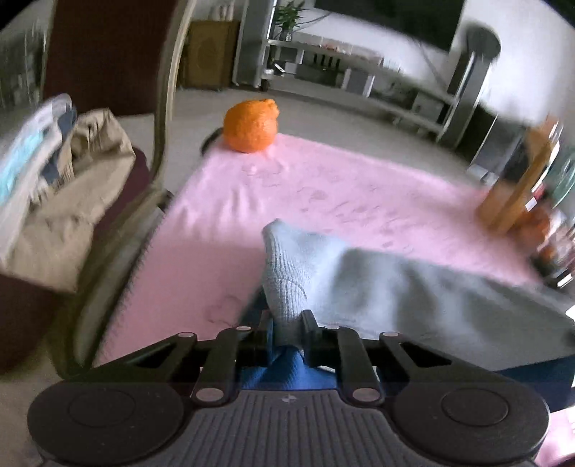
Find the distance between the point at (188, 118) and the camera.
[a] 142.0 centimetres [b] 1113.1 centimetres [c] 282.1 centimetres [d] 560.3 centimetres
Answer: [a] 142.0 centimetres
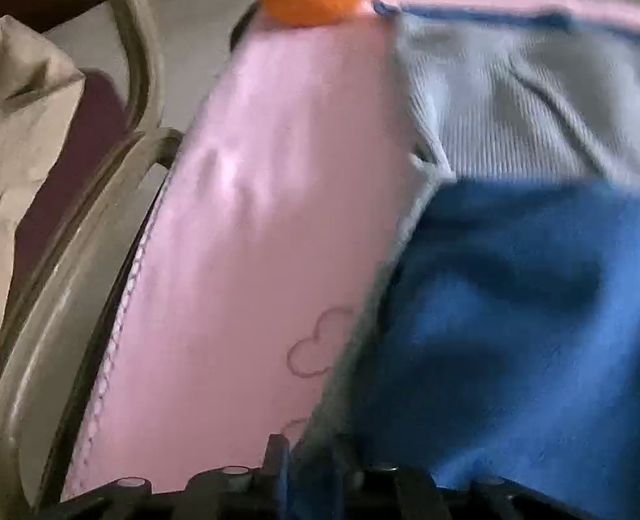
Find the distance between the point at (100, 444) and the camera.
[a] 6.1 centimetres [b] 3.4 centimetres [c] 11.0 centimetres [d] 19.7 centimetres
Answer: [d] 19.7 centimetres
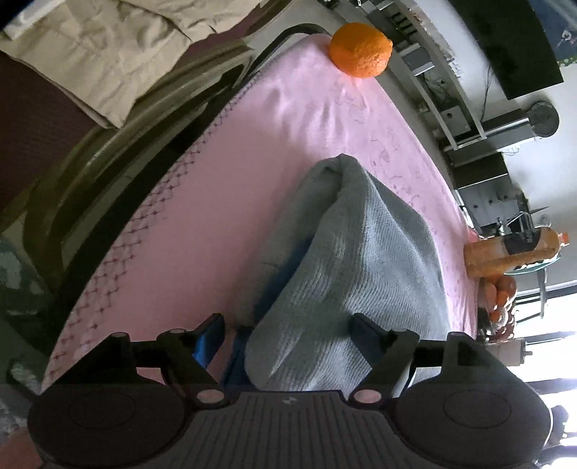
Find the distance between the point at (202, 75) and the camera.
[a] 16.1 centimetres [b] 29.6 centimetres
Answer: [a] 16.1 centimetres
